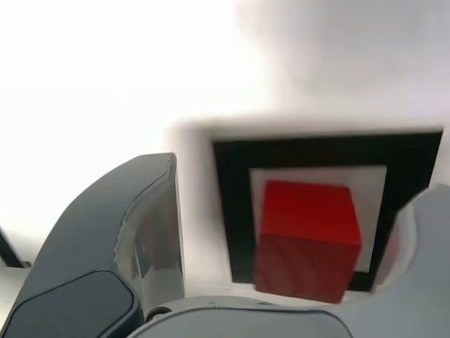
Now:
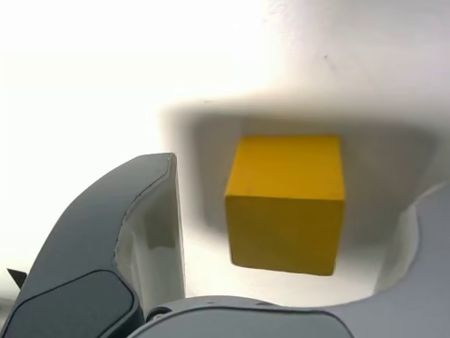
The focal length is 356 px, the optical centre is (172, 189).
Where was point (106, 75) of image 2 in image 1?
out of view
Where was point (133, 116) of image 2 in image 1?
out of view
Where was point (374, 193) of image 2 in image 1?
out of view
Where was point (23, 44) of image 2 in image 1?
out of view
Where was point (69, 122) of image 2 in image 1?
out of view
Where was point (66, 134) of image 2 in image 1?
out of view
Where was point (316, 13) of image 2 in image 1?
out of view
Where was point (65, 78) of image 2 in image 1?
out of view
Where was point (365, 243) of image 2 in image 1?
out of view
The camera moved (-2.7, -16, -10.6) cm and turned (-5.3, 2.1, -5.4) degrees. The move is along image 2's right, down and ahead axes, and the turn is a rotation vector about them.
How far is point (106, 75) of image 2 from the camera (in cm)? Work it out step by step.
Same point in image 1: out of view, so can't triangulate
Estimated depth ≈ 15.5 cm
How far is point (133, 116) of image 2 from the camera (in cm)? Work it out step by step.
Same point in image 1: out of view, so can't triangulate
Estimated depth ≈ 16.5 cm
